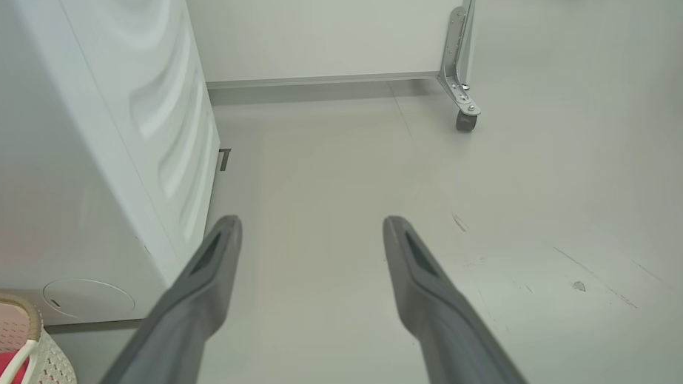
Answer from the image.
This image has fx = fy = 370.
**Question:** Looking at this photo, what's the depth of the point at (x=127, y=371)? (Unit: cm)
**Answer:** 5.6 cm

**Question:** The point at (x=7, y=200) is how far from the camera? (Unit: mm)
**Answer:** 290 mm

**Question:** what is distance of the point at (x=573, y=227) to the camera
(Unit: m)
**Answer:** 0.650 m

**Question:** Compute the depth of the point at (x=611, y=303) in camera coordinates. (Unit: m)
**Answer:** 0.535 m

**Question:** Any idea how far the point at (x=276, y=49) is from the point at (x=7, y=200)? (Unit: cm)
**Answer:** 65.6 cm

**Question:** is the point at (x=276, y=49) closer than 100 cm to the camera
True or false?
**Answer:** True

